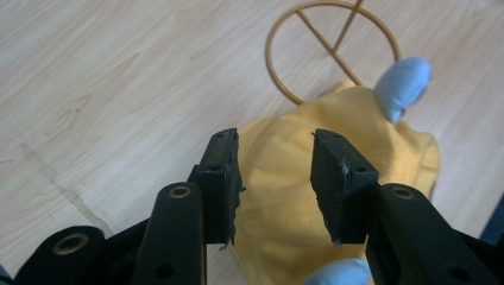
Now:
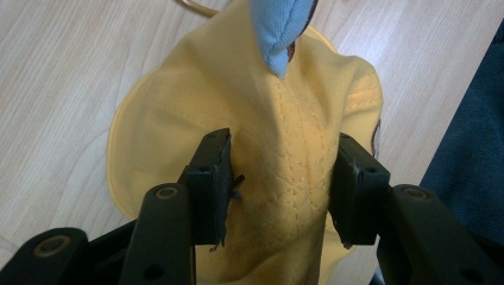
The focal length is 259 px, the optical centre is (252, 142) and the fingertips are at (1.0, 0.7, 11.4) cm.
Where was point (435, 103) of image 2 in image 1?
[479, 192]
